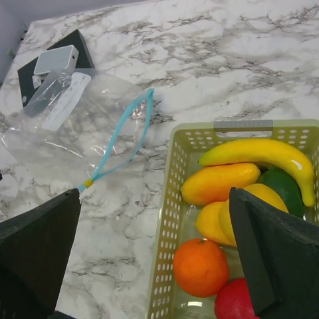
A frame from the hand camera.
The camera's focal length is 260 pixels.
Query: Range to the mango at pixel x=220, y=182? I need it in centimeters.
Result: Approximately 36.6 centimeters.
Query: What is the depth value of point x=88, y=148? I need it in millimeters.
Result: Approximately 553 millimeters.
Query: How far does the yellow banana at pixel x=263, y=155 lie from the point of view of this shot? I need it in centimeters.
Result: Approximately 34.9 centimeters.
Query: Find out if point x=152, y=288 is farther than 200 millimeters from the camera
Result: Yes.
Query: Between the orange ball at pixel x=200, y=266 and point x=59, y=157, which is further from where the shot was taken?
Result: Point x=59, y=157.
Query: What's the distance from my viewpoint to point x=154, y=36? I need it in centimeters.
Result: Approximately 60.2 centimeters.
